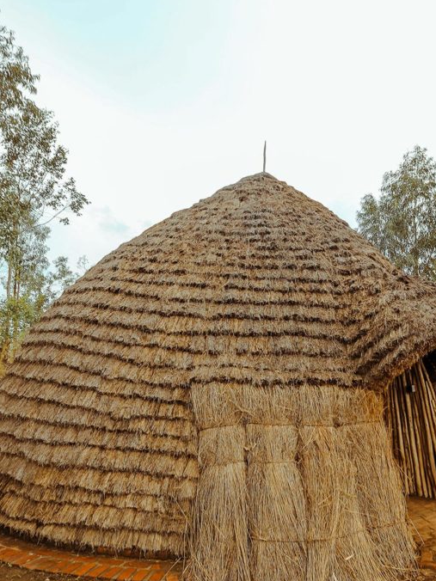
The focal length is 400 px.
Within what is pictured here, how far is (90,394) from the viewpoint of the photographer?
4.52m

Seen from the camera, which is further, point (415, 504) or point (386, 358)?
point (415, 504)

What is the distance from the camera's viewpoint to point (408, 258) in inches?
570

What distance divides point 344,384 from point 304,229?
2445mm

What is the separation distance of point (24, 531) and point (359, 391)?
11.5 ft

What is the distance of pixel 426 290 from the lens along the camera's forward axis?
437cm

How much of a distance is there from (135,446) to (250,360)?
1.39 metres

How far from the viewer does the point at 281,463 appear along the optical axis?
382 cm

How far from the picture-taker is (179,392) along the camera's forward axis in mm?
4299

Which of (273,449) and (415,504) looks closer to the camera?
(273,449)

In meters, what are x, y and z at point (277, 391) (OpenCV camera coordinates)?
(0.62, 1.02, 4.12)

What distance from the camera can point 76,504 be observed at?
4.06 meters

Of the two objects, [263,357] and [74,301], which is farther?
[74,301]

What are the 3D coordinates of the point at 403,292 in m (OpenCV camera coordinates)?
(2.11, 0.02, 4.36)

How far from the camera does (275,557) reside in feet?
11.4

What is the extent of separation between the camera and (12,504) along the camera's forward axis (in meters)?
4.36

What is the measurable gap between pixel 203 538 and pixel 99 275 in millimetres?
3475

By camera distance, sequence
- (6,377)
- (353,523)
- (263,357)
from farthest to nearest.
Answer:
(6,377)
(263,357)
(353,523)

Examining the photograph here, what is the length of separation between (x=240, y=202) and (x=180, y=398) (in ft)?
11.6

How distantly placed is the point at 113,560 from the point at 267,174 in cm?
609

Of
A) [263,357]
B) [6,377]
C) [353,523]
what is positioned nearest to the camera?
[353,523]

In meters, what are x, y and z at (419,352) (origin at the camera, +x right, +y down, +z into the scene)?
(1.95, 0.60, 3.73)

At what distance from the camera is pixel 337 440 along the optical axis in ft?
12.8
